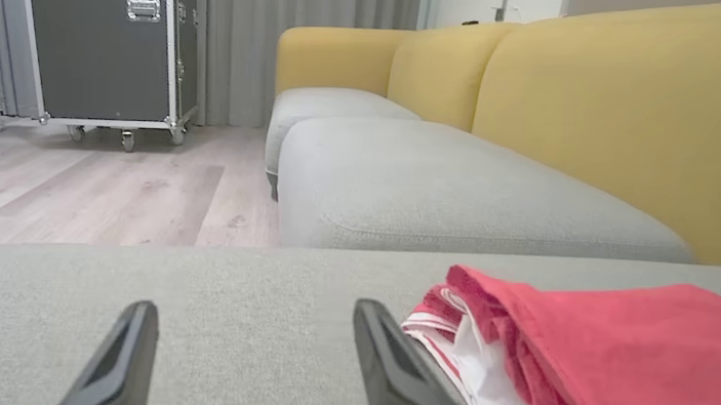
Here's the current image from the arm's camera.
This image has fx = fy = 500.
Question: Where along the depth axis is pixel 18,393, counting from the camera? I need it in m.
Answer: 0.227

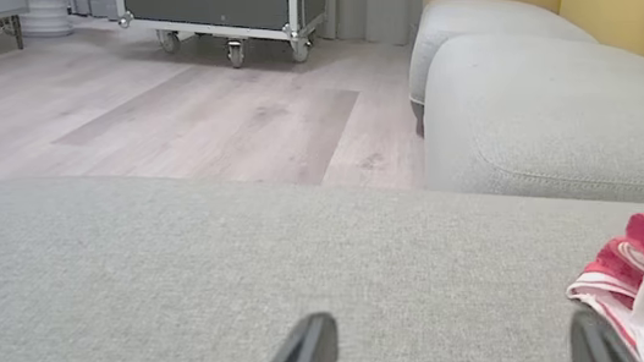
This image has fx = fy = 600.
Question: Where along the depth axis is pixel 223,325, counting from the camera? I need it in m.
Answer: 0.284

